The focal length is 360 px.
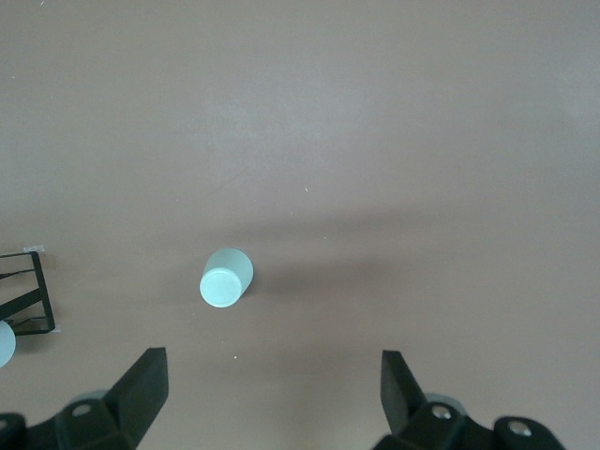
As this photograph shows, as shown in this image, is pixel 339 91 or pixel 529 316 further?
pixel 529 316

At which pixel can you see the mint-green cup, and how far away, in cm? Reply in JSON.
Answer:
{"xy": [225, 279], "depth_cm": 48.5}

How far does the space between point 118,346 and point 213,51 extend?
1.593 feet

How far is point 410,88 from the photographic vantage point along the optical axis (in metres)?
0.531

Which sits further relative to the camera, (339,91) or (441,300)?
(441,300)

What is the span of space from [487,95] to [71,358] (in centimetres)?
77.5

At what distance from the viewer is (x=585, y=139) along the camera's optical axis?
549mm

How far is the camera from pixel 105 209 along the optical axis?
55.2 cm

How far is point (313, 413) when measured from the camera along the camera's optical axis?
61.8 cm

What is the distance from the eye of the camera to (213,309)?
22.94 inches

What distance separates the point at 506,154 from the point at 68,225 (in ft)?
2.234

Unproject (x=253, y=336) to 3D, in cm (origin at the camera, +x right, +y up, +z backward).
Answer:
(-8.0, -17.9, -59.1)

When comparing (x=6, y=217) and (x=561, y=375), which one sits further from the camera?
(x=561, y=375)

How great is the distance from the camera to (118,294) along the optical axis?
575mm

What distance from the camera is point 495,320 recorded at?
1.953 ft

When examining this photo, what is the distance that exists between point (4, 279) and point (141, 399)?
604mm

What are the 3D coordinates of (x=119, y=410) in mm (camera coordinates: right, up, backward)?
(-57, -57, -112)

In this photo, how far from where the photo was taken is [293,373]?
604mm
